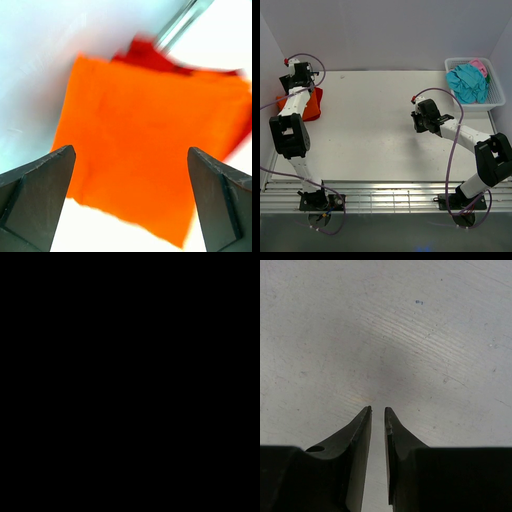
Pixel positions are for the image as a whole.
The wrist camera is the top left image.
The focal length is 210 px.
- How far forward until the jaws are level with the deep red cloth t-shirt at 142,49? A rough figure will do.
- About 9 in.
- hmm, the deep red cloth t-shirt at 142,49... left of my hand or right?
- Going by the photo, right.
